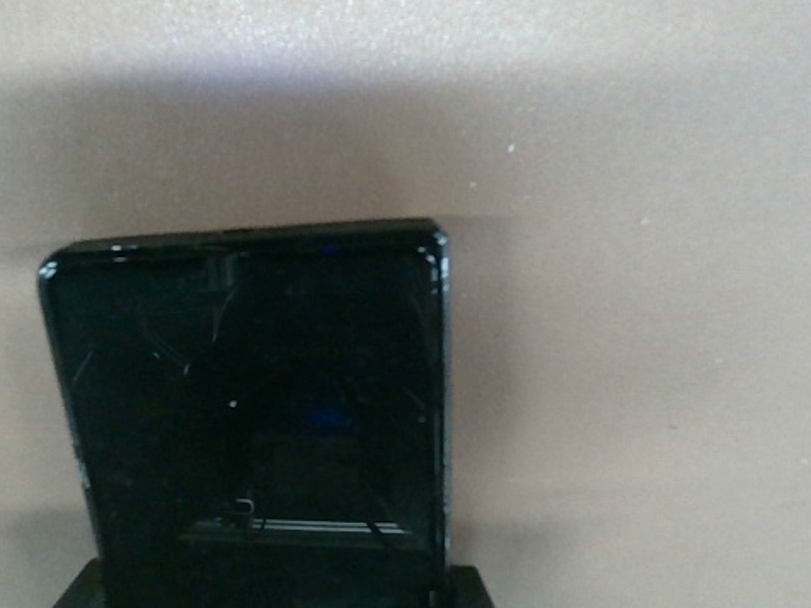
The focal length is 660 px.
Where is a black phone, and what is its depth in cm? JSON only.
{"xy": [251, 372], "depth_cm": 11.8}
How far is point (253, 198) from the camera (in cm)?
12.0
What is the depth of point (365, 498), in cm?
12.5
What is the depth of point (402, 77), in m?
0.112
